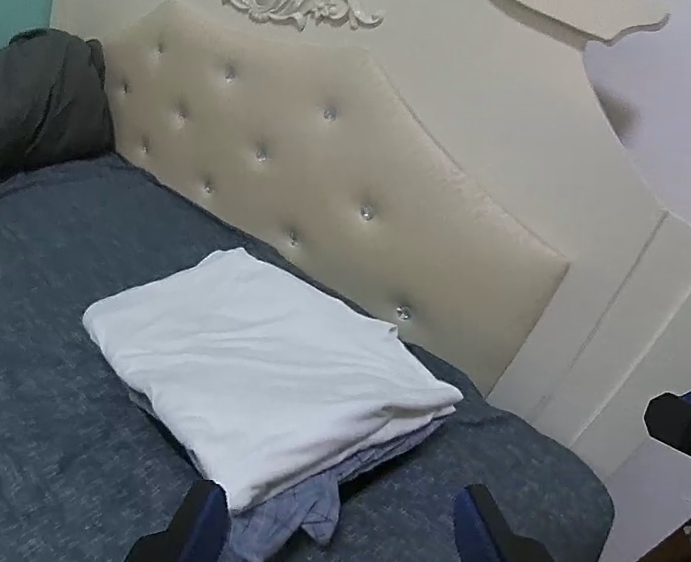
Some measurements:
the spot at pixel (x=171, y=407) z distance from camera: 14.0 in
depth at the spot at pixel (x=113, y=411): 18.3 in
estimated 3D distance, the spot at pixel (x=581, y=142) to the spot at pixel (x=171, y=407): 18.9 in
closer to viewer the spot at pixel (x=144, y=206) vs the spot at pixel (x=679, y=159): the spot at pixel (x=679, y=159)
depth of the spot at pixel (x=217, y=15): 27.1 in
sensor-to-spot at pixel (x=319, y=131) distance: 25.4 in
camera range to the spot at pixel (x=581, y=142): 18.6 in
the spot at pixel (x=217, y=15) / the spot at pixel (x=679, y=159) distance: 27.4 in
